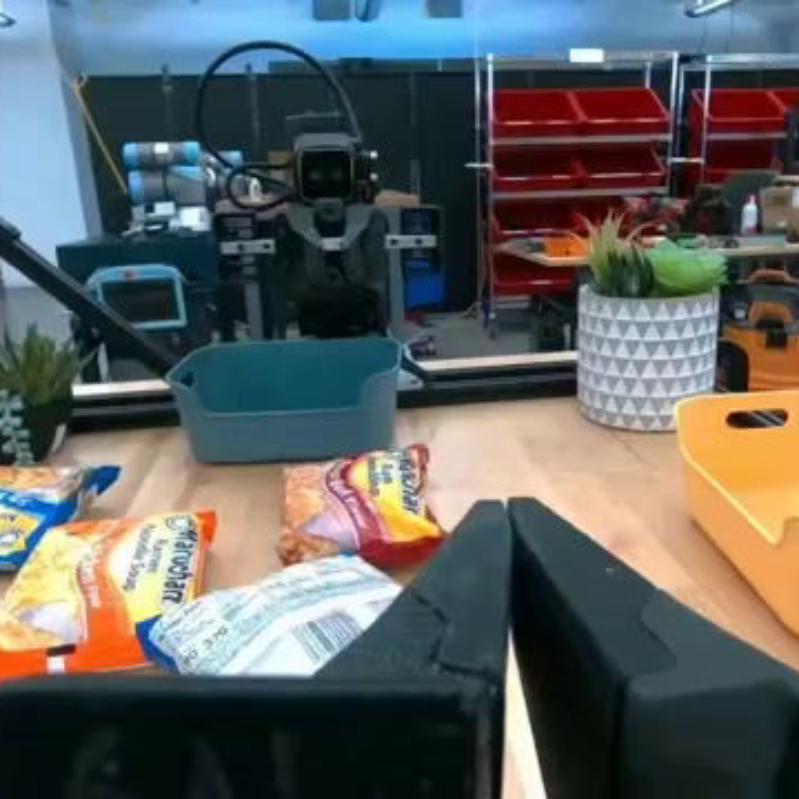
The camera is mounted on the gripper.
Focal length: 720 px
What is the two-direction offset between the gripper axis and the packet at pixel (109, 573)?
left: 19.0 centimetres, then down: 17.2 centimetres
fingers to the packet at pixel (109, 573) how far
35.4 centimetres
